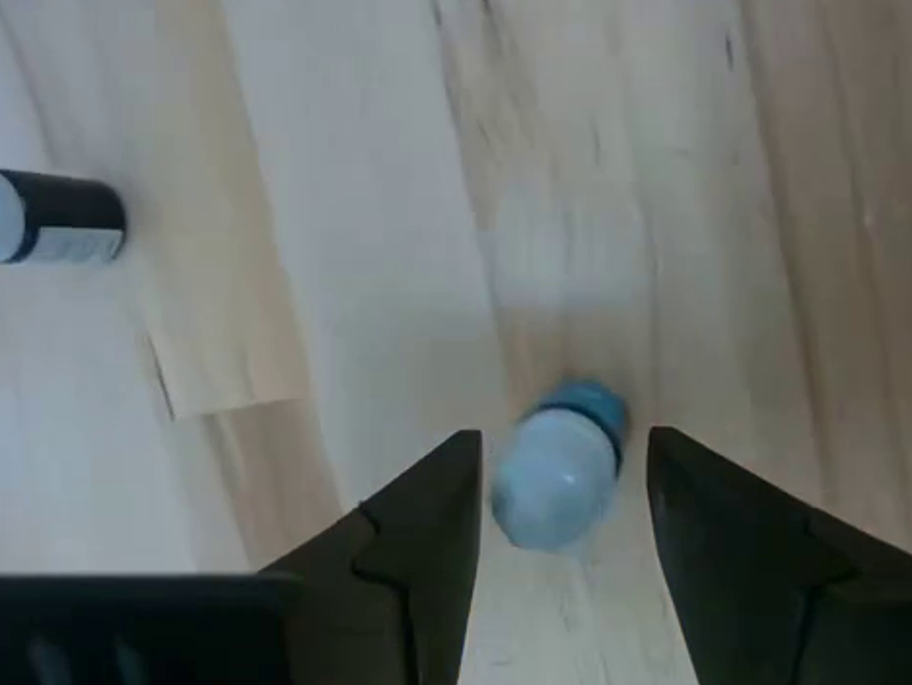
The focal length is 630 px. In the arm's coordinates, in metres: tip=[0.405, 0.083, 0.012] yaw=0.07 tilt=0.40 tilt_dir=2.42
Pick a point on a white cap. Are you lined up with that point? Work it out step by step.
White cap: pixel (555, 471)
Going straight down, the gripper lands at: (570, 460)
Gap right in the image ≈ 0.001 m
Gap up in the image ≈ 0.002 m
Image right, in the arm's axes = (cos(yaw), sin(yaw)) = (cos(0.07), sin(0.07)) = (0.998, 0.070)
Image up, in the arm's axes = (-sin(yaw), cos(yaw)) = (-0.070, 0.998)
Move = gap right × image right + gap up × image up = 0.001 × (0.998, 0.070) + 0.002 × (-0.070, 0.998) = (0.001, 0.002) m
Target = tip + move = (0.405, 0.083) + (0.001, 0.002) = (0.406, 0.085) m
Length of the move = √(0.001² + 0.002²) = 0.002 m
Lined up (within 0.02 m)? 0.002 < 0.02, so yes
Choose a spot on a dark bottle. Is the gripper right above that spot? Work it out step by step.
Dark bottle: pixel (12, 215)
Going straight down, the gripper lands at: (570, 460)
Gap right in the image ≈ -0.104 m
Gap up in the image ≈ 0.044 m
Image right, in the arm's axes = (cos(yaw), sin(yaw)) = (cos(0.07), sin(0.07)) = (0.998, 0.070)
Image up, in the arm's axes = (-sin(yaw), cos(yaw)) = (-0.070, 0.998)
Move = gap right × image right + gap up × image up = -0.104 × (0.998, 0.070) + 0.044 × (-0.070, 0.998) = (-0.107, 0.037) m
Target = tip + move = (0.405, 0.083) + (-0.107, 0.037) = (0.298, 0.120) m
Length of the move = √((-0.107)² + 0.037²) = 0.113 m
Lined up (within 0.02 m)? 0.113 ≥ 0.02, so no
